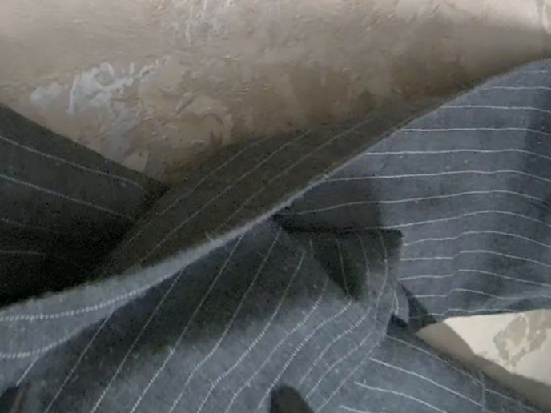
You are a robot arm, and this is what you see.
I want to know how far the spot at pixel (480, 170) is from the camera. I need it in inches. 12.7 inches.
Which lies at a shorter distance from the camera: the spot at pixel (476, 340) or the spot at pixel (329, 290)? The spot at pixel (329, 290).
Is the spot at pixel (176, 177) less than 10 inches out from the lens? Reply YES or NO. YES.
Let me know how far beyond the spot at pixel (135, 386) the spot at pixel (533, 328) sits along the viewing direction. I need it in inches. 10.7 inches.
